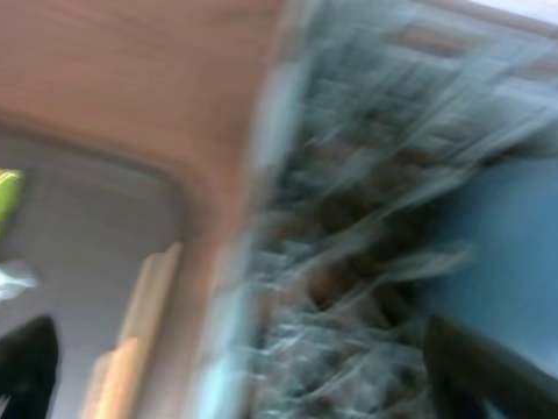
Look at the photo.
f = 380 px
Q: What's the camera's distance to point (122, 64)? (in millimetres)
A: 310 mm.
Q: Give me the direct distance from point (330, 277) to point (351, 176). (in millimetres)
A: 82 mm.
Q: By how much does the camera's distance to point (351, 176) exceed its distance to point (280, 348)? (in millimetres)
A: 43 mm.
